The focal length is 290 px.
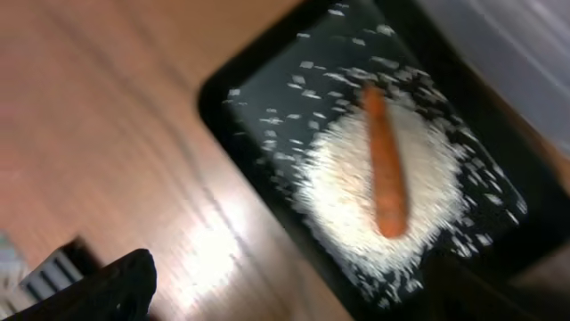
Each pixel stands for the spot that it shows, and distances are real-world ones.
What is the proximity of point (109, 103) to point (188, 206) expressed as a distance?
0.126 metres

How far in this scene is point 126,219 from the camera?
0.285 meters

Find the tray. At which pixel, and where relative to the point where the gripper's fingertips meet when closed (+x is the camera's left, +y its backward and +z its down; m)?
(258, 98), offset (0.025, -0.168, -0.091)

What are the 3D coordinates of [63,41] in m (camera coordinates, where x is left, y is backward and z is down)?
(0.219, -0.280, -0.117)

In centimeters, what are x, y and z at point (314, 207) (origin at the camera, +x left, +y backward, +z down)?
(-2.5, -26.3, 4.2)

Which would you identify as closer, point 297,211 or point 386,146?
point 386,146

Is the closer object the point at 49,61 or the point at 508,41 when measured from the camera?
the point at 508,41

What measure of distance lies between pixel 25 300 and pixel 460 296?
0.380 metres

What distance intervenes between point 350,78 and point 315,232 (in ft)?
0.462

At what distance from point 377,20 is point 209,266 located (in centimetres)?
27.3

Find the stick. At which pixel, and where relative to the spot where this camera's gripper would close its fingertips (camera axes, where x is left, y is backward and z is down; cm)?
[386,169], offset (-8.1, -13.9, -2.7)

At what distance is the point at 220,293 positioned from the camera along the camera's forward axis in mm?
281

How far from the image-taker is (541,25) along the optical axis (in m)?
0.238

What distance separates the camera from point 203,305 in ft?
0.929

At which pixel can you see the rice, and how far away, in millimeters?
[357, 209], 258 millimeters

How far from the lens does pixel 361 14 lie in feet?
0.823

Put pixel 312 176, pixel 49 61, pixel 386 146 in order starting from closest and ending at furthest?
1. pixel 386 146
2. pixel 312 176
3. pixel 49 61

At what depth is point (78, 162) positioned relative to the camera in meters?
0.285

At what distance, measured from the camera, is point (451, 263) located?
0.079 metres

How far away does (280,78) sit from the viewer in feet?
0.853
